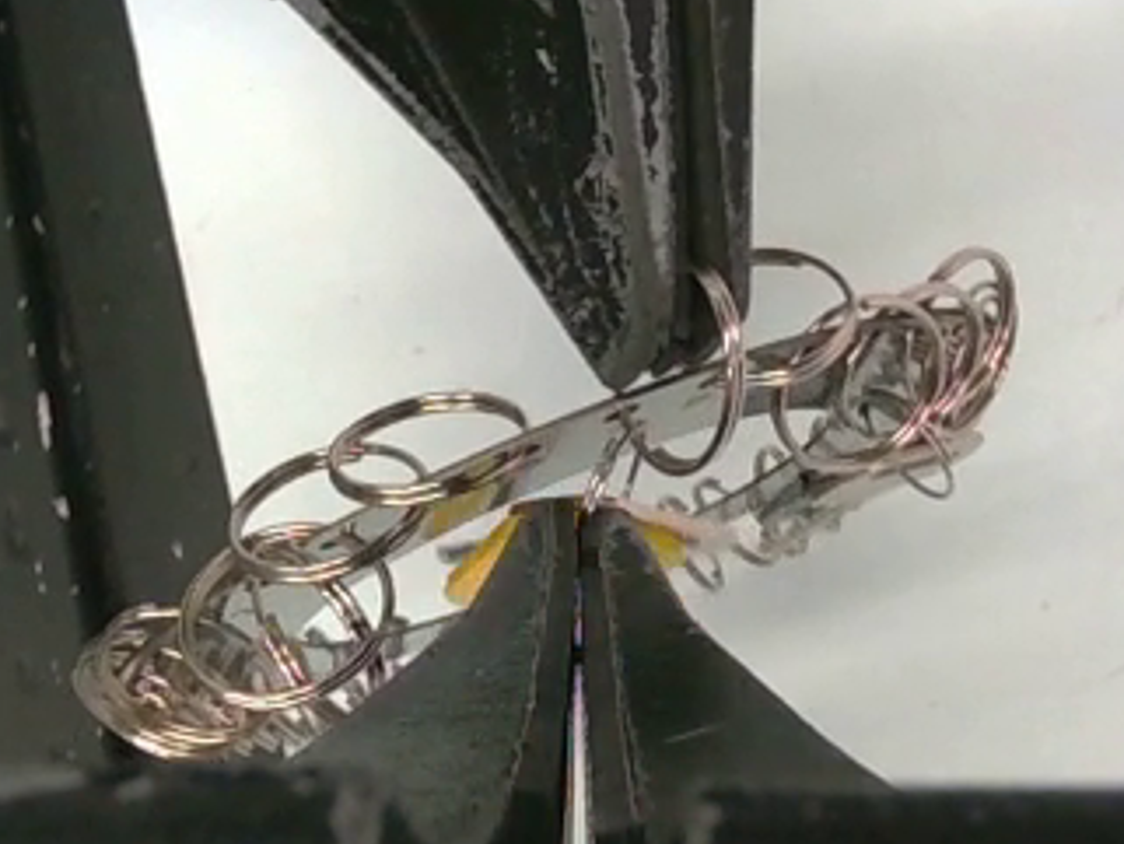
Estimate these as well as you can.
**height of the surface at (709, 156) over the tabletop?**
about 23.5 centimeters

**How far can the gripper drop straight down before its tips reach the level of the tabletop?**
about 20.8 centimeters

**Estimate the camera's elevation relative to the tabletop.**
about 35.6 centimeters

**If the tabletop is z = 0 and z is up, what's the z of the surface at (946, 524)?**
about 0.0 centimeters

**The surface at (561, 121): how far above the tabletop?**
about 23.4 centimeters

